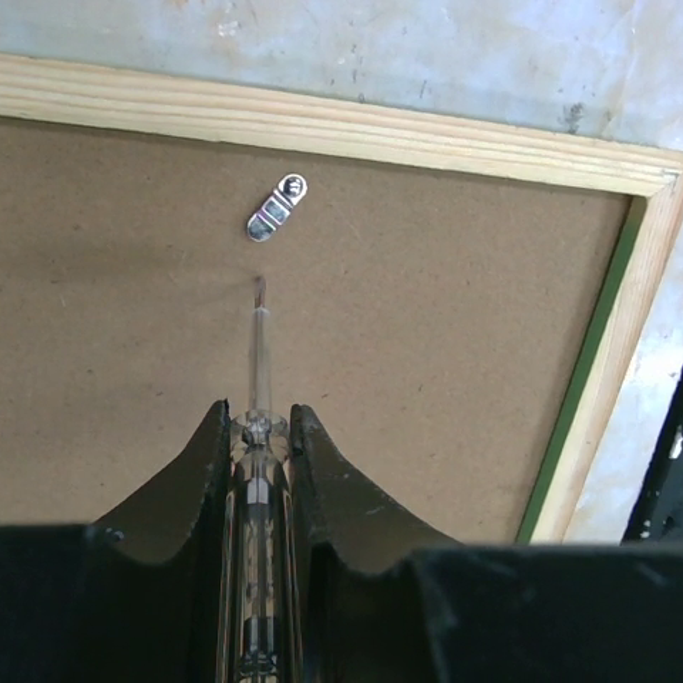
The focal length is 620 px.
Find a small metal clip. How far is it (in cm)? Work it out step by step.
Position in the image: (290, 191)
Edge pixels: (252, 238), (302, 177)
Size in pixels = √((302 − 252)² + (238 − 177)²) = 79 px
Actual size ≈ 2.3 cm
Distance from the camera = focal length × actual size / size in pixels = 620 × 2.3 / 79 = 18.1 cm
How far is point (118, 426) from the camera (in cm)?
20.6
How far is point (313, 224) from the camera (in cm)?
19.1
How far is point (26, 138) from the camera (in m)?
0.168
